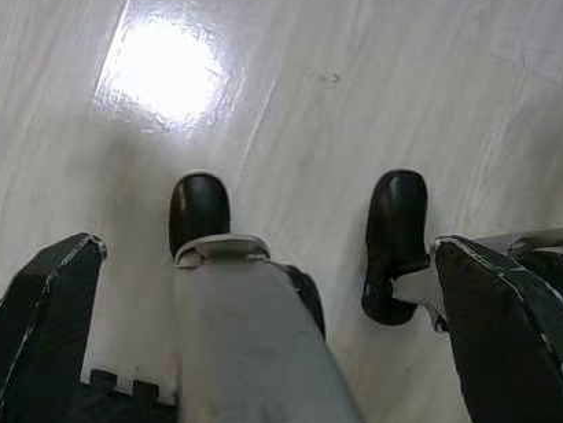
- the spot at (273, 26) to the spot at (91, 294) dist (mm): 582
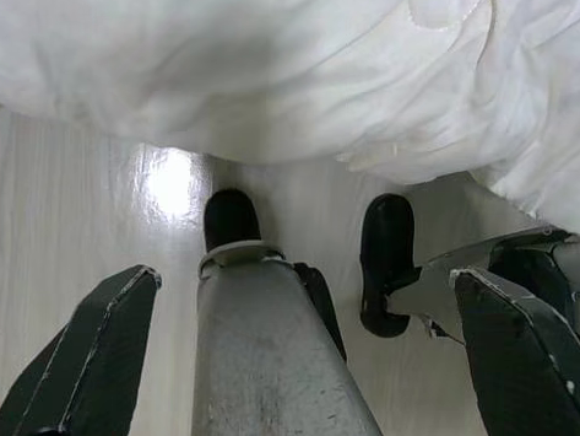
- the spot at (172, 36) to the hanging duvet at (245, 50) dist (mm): 28
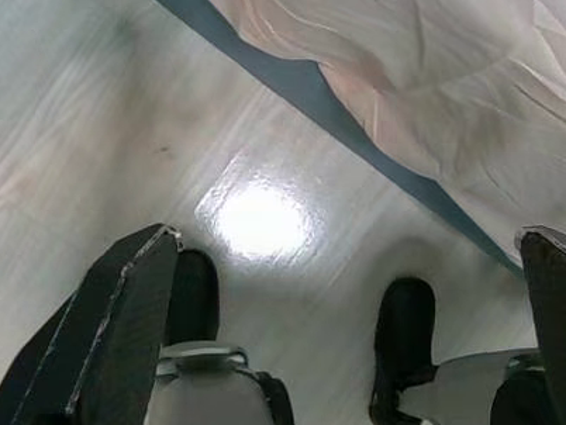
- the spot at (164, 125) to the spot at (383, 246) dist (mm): 293
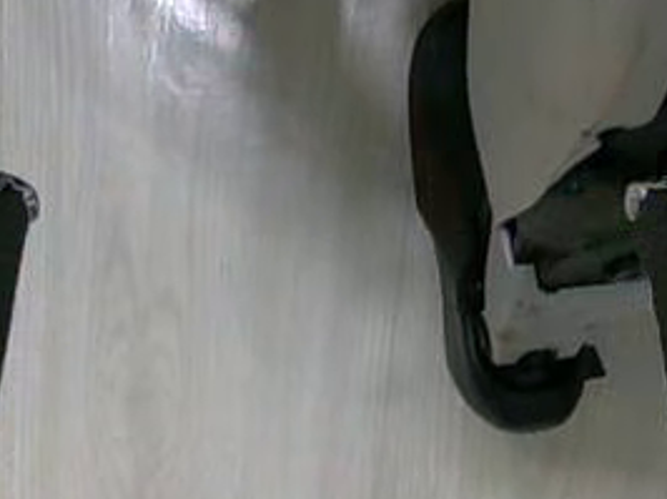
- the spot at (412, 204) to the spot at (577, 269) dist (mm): 178
